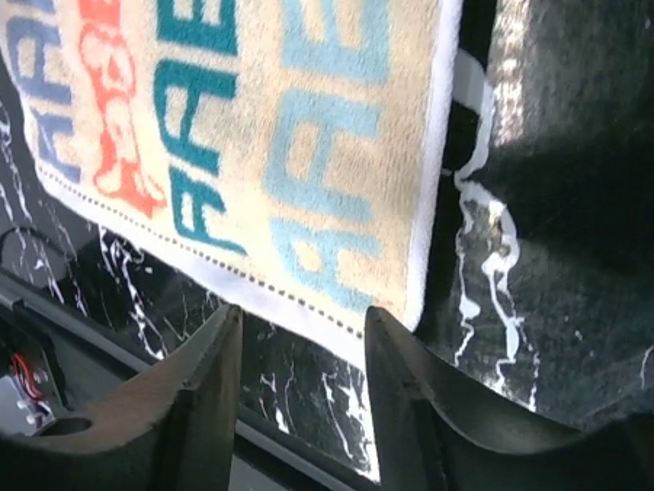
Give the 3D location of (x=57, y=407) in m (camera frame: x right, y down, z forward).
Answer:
(-0.240, 0.144, 0.497)

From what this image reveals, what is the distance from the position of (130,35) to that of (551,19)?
162 millimetres

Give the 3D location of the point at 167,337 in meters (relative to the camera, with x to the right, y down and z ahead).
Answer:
(-0.091, 0.053, 0.324)

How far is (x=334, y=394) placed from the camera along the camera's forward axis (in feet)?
0.795

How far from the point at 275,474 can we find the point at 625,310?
21.6 centimetres

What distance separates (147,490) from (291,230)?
5.78 inches

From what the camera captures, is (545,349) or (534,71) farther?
(545,349)

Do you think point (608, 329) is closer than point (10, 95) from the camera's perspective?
Yes

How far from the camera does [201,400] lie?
0.089 meters

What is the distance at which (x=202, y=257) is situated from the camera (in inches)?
9.83

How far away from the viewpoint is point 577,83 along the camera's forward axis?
135 millimetres

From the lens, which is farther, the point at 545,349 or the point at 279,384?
the point at 279,384

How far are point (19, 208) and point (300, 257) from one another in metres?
0.287

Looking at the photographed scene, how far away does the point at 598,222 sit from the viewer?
0.145 metres

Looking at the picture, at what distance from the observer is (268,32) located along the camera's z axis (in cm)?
17.7

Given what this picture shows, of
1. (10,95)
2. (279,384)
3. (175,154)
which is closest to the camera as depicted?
(175,154)

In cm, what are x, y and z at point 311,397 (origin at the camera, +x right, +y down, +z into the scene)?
(-0.7, 6.7, 25.3)

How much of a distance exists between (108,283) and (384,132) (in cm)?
24.6

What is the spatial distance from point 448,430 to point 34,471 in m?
0.049

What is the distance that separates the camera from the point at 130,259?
0.317 meters

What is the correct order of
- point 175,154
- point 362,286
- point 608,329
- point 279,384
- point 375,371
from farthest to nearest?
point 279,384 > point 175,154 > point 362,286 > point 608,329 > point 375,371

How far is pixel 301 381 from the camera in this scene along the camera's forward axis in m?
0.254

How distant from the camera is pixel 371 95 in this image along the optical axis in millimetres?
161
